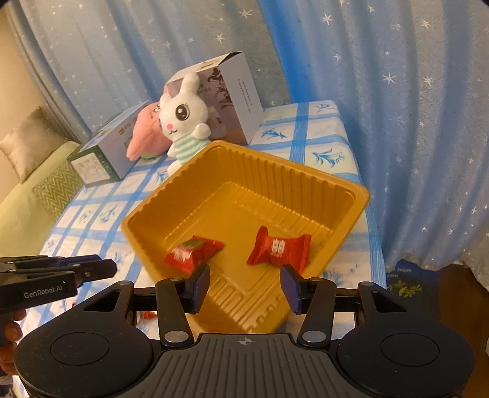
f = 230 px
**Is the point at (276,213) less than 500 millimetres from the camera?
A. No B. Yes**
B

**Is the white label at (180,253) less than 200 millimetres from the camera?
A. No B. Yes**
A

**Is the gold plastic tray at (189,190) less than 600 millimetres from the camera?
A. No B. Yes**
B

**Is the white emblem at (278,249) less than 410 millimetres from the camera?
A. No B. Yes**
B

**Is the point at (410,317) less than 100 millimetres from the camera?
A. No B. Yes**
B

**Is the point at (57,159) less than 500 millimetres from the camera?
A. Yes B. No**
B

